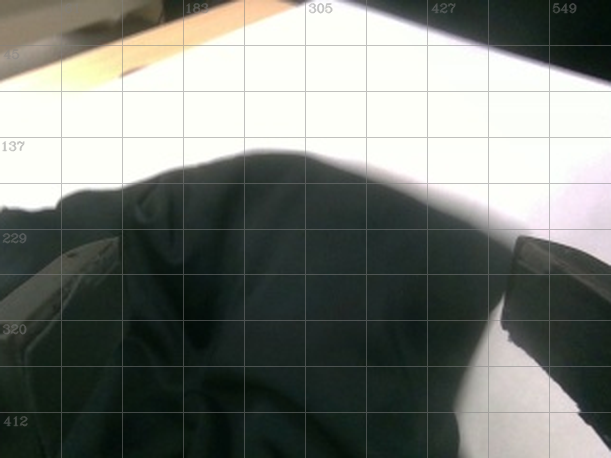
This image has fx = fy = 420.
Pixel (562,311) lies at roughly 7.7 centimeters from the camera.
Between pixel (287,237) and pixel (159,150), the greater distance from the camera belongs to pixel (159,150).
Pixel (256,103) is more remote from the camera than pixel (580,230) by 6.2 centimeters.
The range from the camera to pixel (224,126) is 28.9 centimeters.
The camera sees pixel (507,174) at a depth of 28.1 centimeters.
